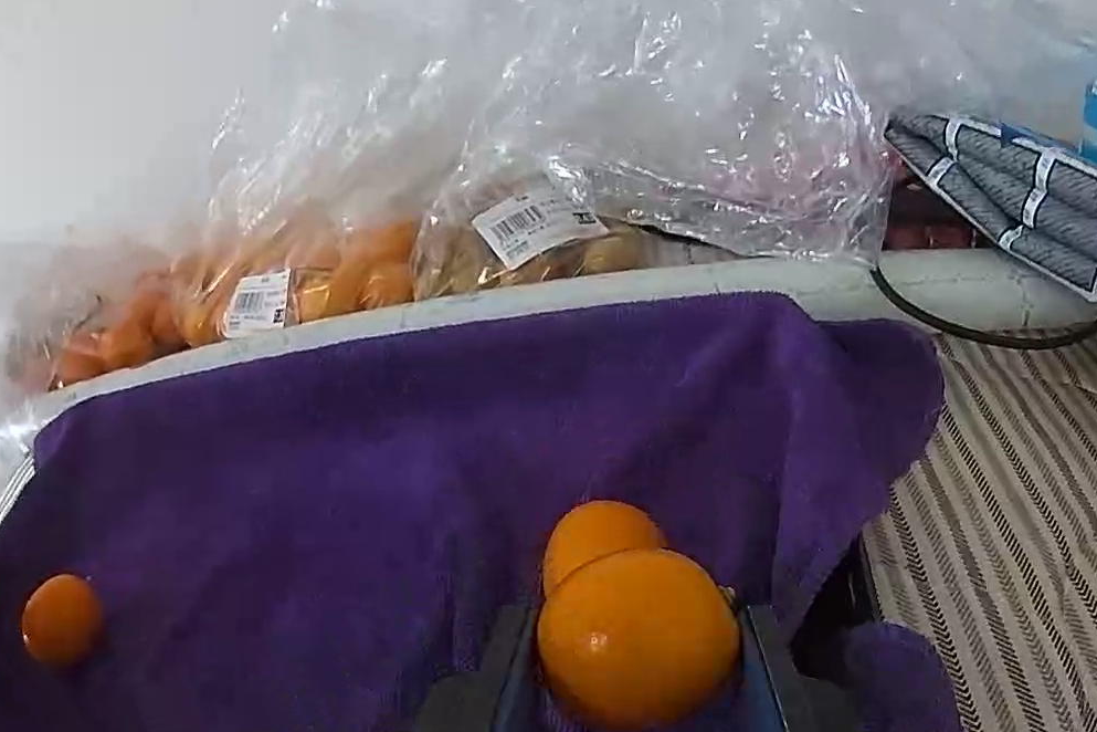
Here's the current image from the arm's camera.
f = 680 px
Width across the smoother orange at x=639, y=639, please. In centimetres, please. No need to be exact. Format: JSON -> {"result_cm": 3}
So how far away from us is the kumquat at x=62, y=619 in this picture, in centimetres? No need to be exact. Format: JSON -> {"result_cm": 17}
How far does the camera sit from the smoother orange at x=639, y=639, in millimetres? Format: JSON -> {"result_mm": 101}
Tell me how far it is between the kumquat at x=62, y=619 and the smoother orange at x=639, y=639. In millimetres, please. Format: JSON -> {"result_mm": 209}
